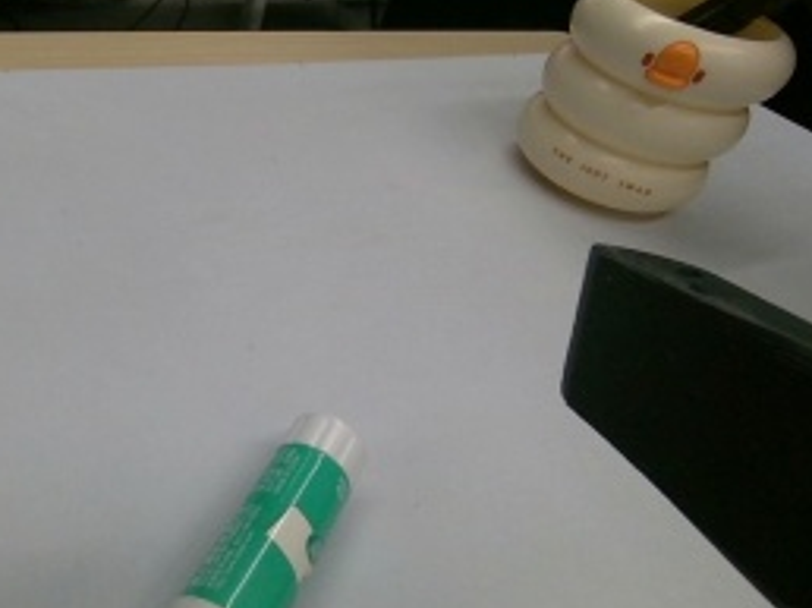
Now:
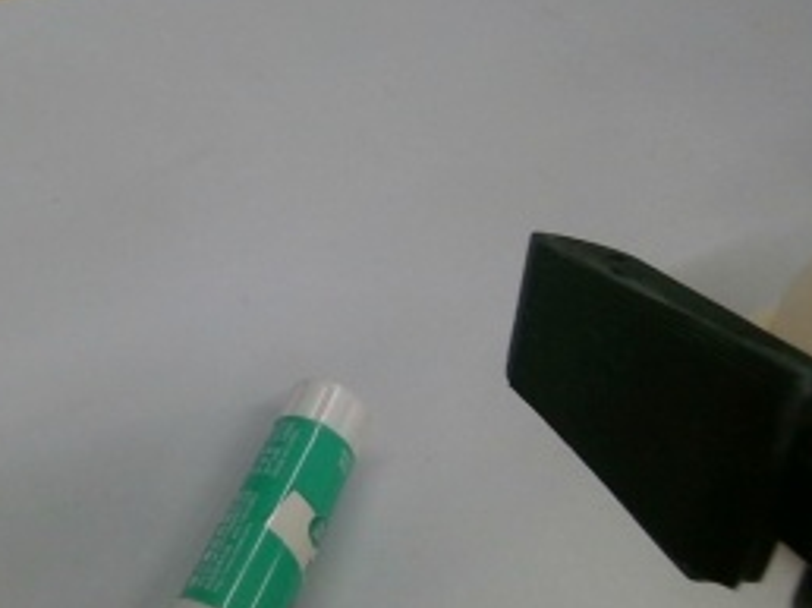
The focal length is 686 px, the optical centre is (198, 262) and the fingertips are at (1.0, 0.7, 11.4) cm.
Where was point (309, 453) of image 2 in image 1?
[312, 475]
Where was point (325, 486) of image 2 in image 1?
[323, 509]
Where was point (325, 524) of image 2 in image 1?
[322, 543]
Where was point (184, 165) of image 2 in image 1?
[198, 228]
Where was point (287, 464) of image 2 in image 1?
[289, 483]
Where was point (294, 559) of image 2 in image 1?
[292, 570]
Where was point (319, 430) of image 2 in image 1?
[321, 456]
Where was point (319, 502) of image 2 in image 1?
[317, 522]
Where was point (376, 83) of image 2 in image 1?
[378, 176]
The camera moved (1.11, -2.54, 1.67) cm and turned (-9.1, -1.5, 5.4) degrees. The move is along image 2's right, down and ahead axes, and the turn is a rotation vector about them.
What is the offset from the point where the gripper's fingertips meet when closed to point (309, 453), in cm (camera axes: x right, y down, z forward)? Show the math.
Same point in image 1: (312, 475)
Lens distortion: small
With the camera's turn undone = (312, 475) rotated by (9.1, 1.5, -5.4) degrees = (340, 349)
Disparity in y = 349 - 453 = -104 px
Pixels from centre = 349 - 262 = 87 px
Depth = (focal length * move down - pixels from centre * move ahead) / disparity = (686 * (-2.54) - 87 * 1.67) / (-104) = (-1742.44 - 145.29) / (-104) = -1887.73 / (-104) = 18.2 cm
Right of the camera = (x - centre x) * depth / focal length = (309 - 198) * 18.2 / 686 = 2.9 cm
Down from the camera = (y - centre y) * depth / focal length = (453 - 262) * 18.2 / 686 = 5.1 cm
From the fingertips = (right, down, depth) - fingertips = (2.9, 5.1, 18.2) - (1.0, 0.7, 11.4) = (1.9, 4.4, 6.8) cm
Is that point where the fingertips would close? no
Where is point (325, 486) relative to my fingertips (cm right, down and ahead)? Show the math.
Same point in image 1: (323, 509)
Lens distortion: small
With the camera's turn undone = (323, 509) rotated by (9.1, 1.5, -5.4) degrees = (353, 380)
Disparity in y = 380 - 486 = -106 px
Pixels from centre = 380 - 262 = 118 px
Depth = (focal length * move down - pixels from centre * move ahead) / disparity = (686 * (-2.54) - 118 * 1.67) / (-106) = (-1742.44 - 197.06) / (-106) = -1939.5 / (-106) = 18.3 cm
Right of the camera = (x - centre x) * depth / focal length = (325 - 198) * 18.3 / 686 = 3.4 cm
Down from the camera = (y - centre y) * depth / focal length = (486 - 262) * 18.3 / 686 = 6.0 cm
From the fingertips = (right, down, depth) - fingertips = (3.4, 6.0, 18.3) - (1.0, 0.7, 11.4) = (2.4, 5.3, 6.9) cm
Is that point where the fingertips would close? no
